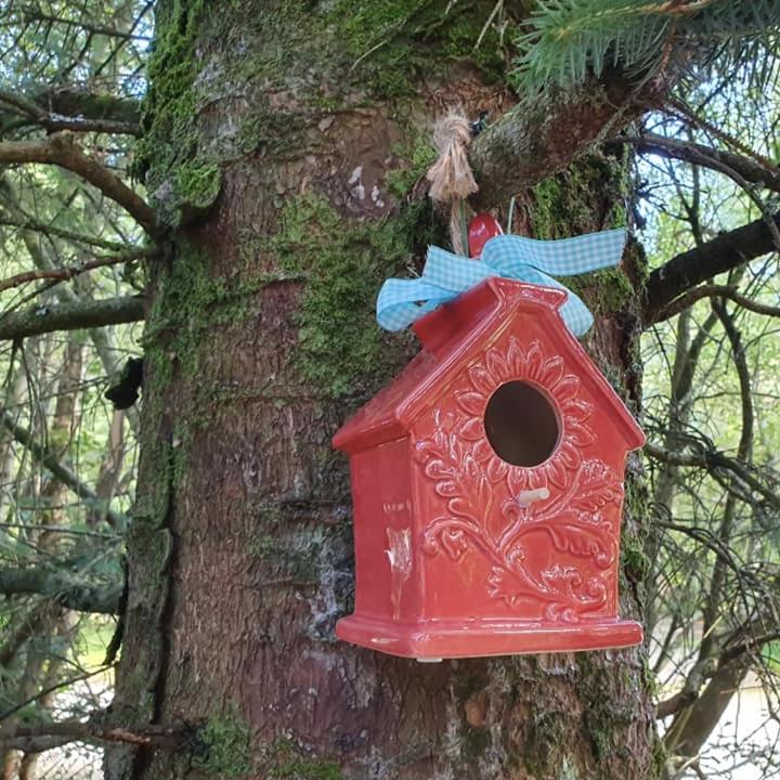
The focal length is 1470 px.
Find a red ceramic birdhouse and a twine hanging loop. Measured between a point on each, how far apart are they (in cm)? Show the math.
Red ceramic birdhouse: pixel (489, 489), depth ~ 75.5 cm
Twine hanging loop: pixel (453, 172), depth ~ 79.3 cm
Gap across the image ~ 16.9 cm
Depth gap = 79.3 - 75.5 = 3.8 cm
Straight-line distance = sqrt(gap across the image**2 + depth gap**2) = sqrt(16.9**2 + 3.8**2) = 17.3 cm
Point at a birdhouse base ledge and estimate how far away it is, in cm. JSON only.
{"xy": [485, 637], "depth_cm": 72.6}
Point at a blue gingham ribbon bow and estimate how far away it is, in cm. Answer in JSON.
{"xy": [502, 263], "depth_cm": 78.5}
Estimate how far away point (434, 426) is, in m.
0.74
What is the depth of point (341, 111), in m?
0.86
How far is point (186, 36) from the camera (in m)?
0.91
